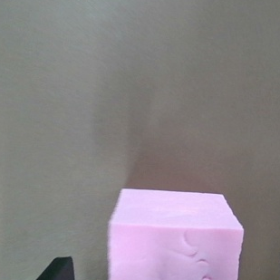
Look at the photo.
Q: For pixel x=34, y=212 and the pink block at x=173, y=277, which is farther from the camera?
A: pixel x=34, y=212
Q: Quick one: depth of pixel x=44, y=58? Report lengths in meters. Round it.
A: roughly 0.21 m
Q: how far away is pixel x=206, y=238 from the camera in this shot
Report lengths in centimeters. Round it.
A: roughly 15 cm
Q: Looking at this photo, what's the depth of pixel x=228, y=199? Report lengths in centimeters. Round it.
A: roughly 22 cm
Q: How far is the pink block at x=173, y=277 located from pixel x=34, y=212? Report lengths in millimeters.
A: roughly 107 mm
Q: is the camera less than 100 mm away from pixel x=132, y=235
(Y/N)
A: N
